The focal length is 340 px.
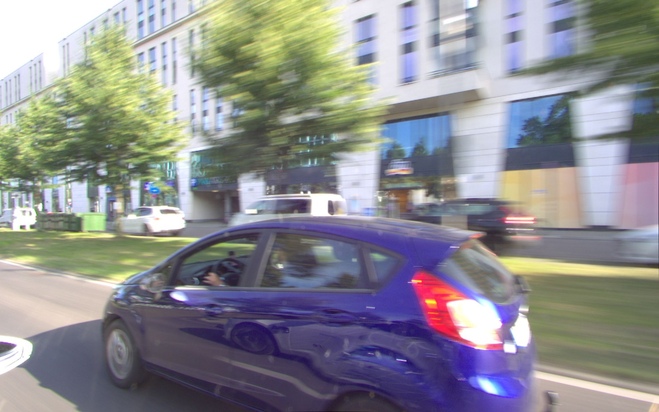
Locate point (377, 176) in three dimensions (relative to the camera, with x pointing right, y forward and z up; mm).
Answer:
(3273, 23208, 2341)

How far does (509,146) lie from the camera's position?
18.9 m

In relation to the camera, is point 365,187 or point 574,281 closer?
point 574,281

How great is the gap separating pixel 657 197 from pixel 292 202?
16.9 meters

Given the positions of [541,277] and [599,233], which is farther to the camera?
[599,233]

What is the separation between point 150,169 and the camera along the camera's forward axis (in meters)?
15.5

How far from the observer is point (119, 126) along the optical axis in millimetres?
14075

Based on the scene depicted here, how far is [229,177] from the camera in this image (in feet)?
33.7

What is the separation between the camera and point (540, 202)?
1818 cm

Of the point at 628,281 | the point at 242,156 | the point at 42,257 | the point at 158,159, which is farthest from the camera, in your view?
the point at 158,159

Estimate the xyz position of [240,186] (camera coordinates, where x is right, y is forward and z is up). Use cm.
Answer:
(-803, 3021, 220)

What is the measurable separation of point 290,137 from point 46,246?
11424 millimetres

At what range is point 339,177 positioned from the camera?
24.7 meters

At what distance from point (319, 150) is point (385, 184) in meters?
14.8

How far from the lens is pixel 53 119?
46.7 ft

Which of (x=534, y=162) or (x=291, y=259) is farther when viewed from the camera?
(x=534, y=162)

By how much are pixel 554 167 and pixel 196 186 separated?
2985 cm

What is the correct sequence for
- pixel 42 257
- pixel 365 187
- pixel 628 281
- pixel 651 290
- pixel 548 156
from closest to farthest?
pixel 651 290, pixel 628 281, pixel 42 257, pixel 548 156, pixel 365 187

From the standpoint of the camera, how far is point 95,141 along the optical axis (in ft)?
45.4

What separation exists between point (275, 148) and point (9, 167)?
21040 millimetres

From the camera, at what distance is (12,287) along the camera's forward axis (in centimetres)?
709

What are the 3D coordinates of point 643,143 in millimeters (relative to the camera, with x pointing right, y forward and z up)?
(6276, 6758, 1327)

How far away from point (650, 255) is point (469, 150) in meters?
13.2
